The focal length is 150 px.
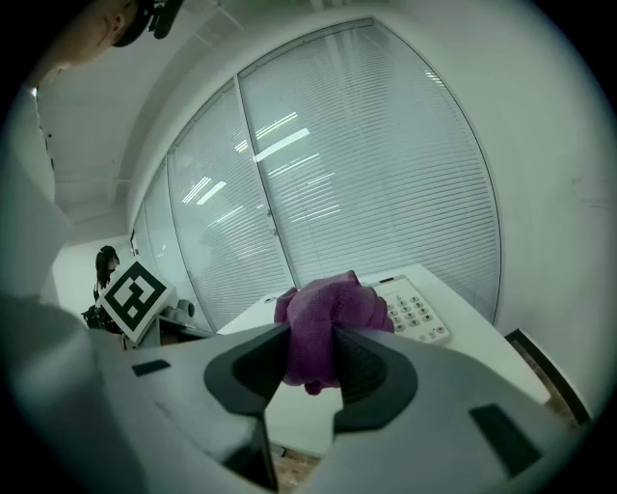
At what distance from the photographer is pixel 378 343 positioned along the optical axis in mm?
62

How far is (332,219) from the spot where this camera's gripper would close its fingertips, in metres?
0.575

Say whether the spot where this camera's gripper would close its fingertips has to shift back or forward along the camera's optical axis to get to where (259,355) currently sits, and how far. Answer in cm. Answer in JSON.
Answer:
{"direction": "back", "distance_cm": 4.3}

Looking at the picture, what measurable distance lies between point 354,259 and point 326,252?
5.27 inches

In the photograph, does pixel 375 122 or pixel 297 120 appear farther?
pixel 297 120

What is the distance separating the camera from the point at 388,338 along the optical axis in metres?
0.067

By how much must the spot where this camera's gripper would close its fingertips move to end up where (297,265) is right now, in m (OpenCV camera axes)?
(-0.052, 0.042, 0.645)

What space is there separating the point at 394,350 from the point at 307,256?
66.9cm

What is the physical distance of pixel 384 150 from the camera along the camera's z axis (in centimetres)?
50.2

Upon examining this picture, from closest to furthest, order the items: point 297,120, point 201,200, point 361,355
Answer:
point 361,355 → point 297,120 → point 201,200

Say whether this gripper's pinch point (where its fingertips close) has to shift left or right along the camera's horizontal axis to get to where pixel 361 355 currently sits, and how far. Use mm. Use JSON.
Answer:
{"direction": "right", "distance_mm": 34}

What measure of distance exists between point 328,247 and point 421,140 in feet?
2.093

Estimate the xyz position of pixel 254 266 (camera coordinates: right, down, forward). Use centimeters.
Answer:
(-31.6, 11.3, 82.3)

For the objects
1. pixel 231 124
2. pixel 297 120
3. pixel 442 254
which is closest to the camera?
pixel 442 254

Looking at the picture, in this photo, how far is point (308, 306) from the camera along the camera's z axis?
9.4 cm

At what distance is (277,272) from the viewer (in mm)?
779

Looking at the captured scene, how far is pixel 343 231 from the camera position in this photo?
636 millimetres

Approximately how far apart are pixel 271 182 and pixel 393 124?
2.069 feet

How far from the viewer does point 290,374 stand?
0.272ft

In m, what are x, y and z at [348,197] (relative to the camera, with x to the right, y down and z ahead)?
(0.171, -0.216, 0.597)

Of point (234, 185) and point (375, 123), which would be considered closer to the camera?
point (375, 123)

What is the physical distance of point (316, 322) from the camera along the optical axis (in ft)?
0.292

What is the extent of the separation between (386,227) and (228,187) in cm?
88.3

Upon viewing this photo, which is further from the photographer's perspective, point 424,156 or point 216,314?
point 216,314

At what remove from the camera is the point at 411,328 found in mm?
226

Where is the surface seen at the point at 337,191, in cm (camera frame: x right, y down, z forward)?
(12.7, -24.5, 60.6)

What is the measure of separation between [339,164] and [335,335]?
654 millimetres
